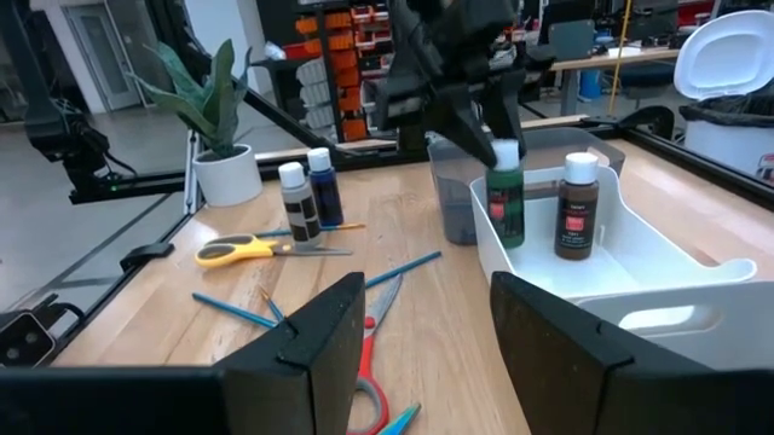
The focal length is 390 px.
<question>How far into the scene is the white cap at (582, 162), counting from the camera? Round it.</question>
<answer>About 0.34 metres.</answer>
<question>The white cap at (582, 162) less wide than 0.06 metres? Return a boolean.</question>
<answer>True</answer>
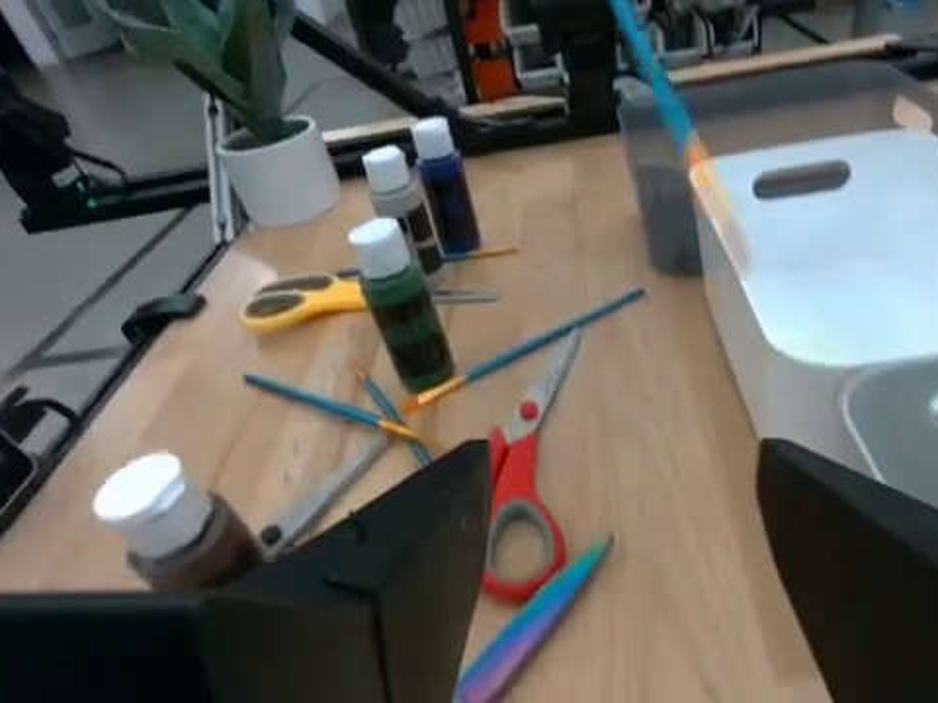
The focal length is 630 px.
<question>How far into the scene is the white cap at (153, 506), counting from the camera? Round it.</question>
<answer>About 0.19 metres.</answer>
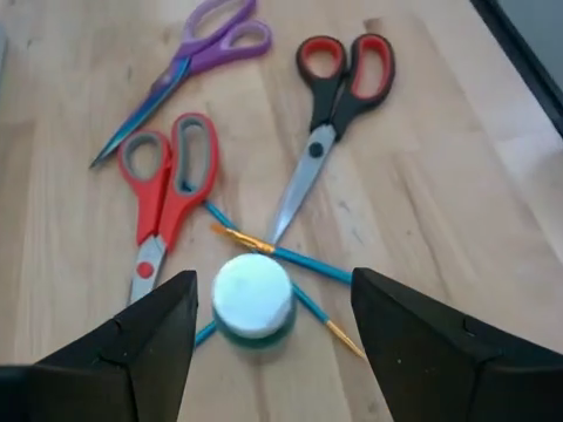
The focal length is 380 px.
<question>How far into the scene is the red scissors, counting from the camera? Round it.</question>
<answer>About 0.25 metres.</answer>
